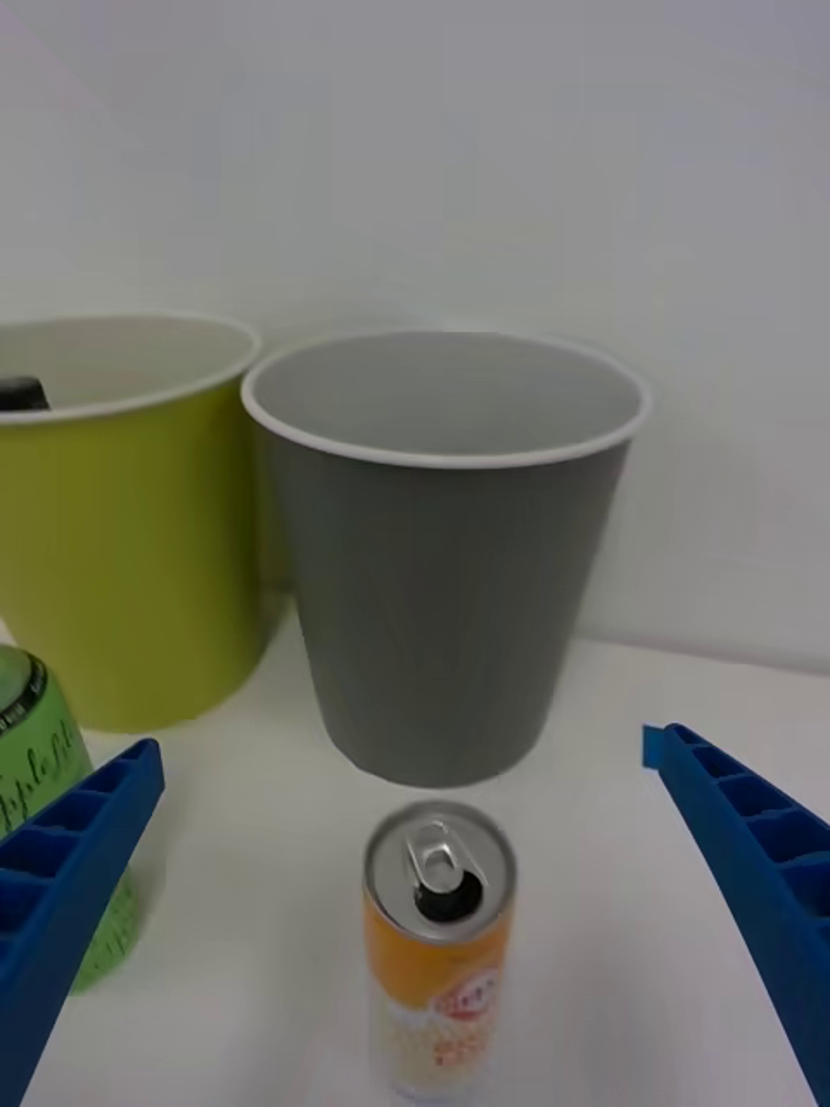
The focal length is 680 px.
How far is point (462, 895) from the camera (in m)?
0.218
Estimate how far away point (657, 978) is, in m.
0.321
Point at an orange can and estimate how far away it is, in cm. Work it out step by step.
Location: (438, 969)
Edges: (366, 945), (506, 957)
Size in pixels = √((506 − 366)² + (957 − 945)²) = 141 px
Real size ≈ 4.8 cm
Distance = focal length × real size / size in pixels = 680 × 4.8 / 141 = 23.1 cm
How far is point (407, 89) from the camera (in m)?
0.362
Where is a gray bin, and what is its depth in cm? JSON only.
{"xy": [441, 554], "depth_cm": 30.2}
